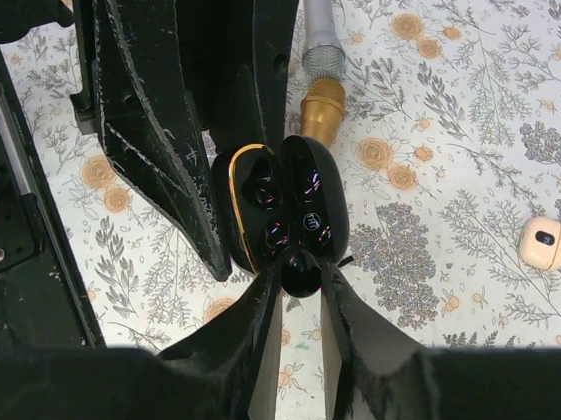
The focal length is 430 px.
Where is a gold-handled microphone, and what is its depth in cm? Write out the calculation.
Position in the image: (324, 103)
Opposite edges: (302, 101), (343, 118)
Apparent size = √((343 - 302)² + (118 - 101)²) = 44 px
Real size ≈ 4.8 cm
Distance = focal length · real size / apparent size = 430 · 4.8 / 44 = 46.9 cm
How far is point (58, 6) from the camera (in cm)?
22.2
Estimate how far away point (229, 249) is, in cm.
17.2
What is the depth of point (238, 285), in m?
0.44
